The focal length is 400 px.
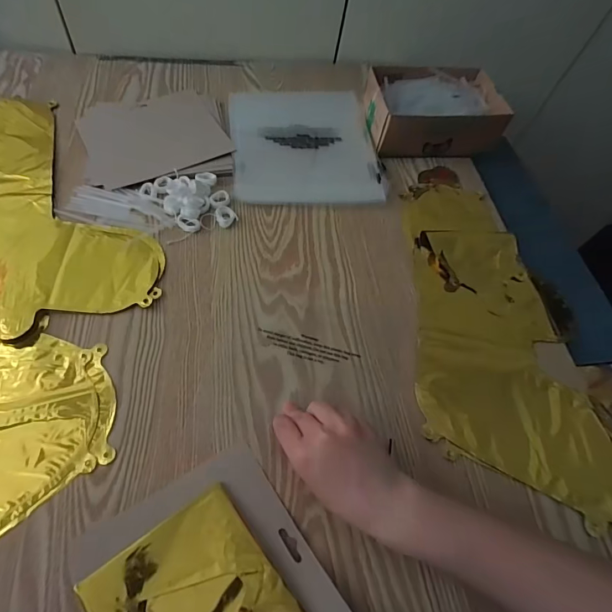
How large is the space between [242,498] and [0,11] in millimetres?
1743

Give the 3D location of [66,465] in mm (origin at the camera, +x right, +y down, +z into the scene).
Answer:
(-219, 144, 350)

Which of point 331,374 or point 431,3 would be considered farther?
point 431,3

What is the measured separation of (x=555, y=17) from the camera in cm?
78.8

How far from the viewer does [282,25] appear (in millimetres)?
674

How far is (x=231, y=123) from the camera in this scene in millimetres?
597

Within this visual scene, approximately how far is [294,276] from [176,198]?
0.19m

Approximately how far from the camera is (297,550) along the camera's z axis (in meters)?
0.35

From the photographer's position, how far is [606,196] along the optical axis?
123.4cm

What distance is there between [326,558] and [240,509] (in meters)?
0.08

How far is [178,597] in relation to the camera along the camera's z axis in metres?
0.30

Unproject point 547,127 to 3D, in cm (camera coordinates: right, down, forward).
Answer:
(72.9, -54.8, 129.7)

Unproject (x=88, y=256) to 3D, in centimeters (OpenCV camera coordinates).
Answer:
(-26.4, -6.0, 46.0)

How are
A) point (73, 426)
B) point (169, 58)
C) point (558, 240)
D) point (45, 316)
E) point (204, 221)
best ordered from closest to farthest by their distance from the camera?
1. point (73, 426)
2. point (45, 316)
3. point (204, 221)
4. point (169, 58)
5. point (558, 240)

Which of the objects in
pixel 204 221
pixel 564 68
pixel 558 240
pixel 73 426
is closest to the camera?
pixel 73 426

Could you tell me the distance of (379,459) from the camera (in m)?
0.33

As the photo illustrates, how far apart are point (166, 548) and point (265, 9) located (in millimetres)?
775

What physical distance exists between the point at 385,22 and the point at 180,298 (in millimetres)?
883

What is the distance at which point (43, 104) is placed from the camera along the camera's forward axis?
0.58 m

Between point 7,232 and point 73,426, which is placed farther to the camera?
point 7,232

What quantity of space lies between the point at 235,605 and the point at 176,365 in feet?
0.69

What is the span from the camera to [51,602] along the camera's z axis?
30.6 cm

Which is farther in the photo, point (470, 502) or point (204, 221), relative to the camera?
point (204, 221)
